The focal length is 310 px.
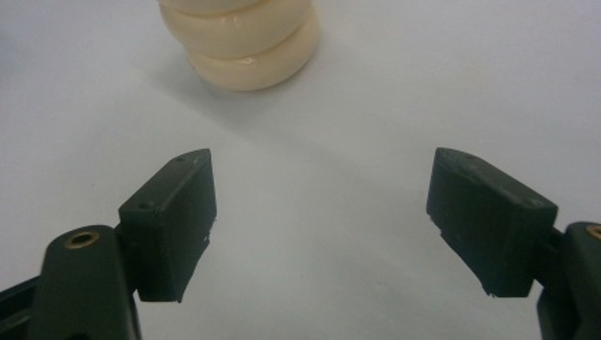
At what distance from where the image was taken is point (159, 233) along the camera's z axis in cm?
6.9

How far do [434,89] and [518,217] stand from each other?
0.517 ft

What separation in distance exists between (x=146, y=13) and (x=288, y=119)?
0.624ft

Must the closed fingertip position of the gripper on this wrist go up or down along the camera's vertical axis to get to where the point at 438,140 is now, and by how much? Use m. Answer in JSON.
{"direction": "up", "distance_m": 0.027}

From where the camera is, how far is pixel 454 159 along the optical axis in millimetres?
92

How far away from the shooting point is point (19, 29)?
0.307 metres

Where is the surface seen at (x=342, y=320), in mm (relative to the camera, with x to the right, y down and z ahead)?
(22, 77, 157)

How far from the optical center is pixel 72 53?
0.909 ft

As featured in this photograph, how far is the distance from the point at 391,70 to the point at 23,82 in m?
0.315

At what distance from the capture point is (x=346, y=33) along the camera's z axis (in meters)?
0.241

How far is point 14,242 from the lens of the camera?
20.2 cm

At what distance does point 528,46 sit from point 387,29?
9.7 centimetres

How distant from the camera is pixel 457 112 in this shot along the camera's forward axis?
198 millimetres

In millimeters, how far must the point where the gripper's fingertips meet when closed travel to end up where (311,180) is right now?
80

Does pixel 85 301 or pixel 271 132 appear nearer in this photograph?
pixel 85 301

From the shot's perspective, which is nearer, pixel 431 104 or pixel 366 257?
pixel 366 257

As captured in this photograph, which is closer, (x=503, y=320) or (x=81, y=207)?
(x=503, y=320)

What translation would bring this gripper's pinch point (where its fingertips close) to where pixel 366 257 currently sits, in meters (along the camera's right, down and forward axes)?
(0.028, 0.039, 0.056)

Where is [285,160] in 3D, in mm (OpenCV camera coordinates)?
(-9, -7, 201)

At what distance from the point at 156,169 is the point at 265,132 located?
0.080m

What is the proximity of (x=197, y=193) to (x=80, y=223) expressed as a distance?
16.6 cm

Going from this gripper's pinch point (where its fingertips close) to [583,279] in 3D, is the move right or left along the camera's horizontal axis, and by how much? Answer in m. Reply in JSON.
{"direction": "right", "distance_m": 0.045}

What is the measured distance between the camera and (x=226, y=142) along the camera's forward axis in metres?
0.213

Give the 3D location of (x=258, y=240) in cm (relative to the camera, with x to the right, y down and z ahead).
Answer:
(-2.4, 4.1, 18.1)

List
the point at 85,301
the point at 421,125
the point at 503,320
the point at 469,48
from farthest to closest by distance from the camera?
the point at 469,48, the point at 421,125, the point at 503,320, the point at 85,301

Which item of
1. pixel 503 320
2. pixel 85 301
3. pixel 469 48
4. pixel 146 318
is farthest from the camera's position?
pixel 469 48

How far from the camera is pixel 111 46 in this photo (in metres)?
0.274
